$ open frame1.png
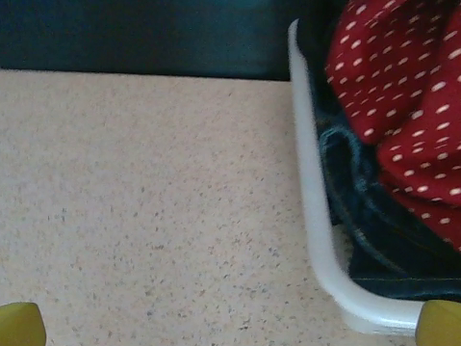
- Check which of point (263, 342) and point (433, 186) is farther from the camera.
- point (263, 342)
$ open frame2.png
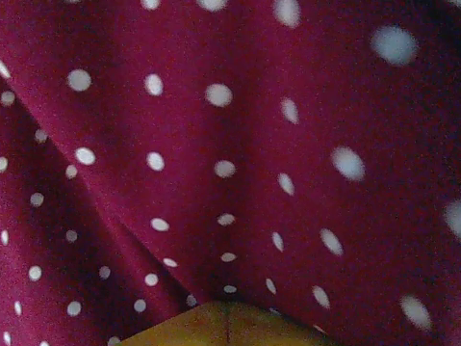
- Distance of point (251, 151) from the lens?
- 2.7 inches
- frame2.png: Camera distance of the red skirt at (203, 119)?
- 2.6 inches
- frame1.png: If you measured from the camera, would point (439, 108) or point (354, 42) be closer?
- point (439, 108)
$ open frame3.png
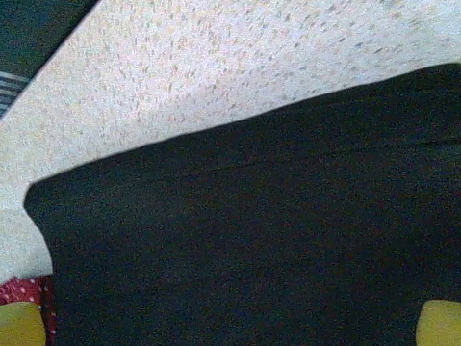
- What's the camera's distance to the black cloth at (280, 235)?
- 8.2 inches
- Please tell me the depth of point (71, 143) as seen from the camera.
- 14.9 inches
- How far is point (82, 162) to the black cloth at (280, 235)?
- 9.3 inches
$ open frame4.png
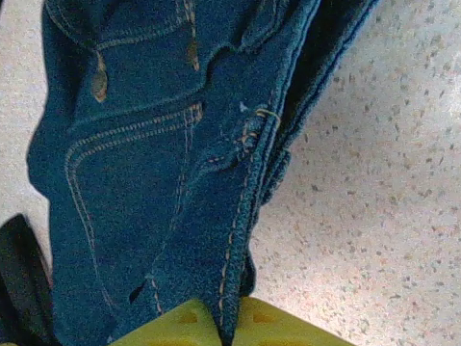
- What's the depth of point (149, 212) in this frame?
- 10.1 inches
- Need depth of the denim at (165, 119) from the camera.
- 9.4 inches
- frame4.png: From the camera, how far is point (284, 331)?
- 2.9 inches
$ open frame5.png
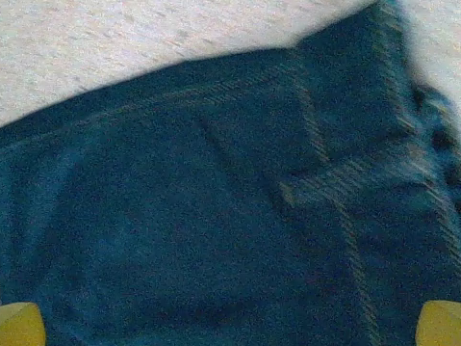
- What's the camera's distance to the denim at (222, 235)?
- 8.4 inches
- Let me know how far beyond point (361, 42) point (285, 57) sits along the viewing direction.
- 1.0 inches
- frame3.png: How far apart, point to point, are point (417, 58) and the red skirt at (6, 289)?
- 18.4 inches
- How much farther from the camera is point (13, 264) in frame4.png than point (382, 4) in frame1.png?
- 8.2 inches
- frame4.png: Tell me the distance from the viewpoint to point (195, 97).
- 8.9 inches
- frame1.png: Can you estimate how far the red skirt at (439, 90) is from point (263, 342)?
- 7.8 inches
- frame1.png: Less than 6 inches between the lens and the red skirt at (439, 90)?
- no
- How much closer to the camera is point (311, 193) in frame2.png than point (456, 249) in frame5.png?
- 3.0 inches
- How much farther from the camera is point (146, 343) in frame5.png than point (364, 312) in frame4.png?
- 2.7 inches
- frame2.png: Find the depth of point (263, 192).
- 2.8 inches
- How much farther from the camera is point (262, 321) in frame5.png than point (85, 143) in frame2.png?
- 5.0 inches
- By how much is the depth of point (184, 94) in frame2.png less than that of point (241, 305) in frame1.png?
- 8.8 inches
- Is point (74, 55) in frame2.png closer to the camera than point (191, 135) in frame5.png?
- yes
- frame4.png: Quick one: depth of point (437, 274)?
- 6.8 inches
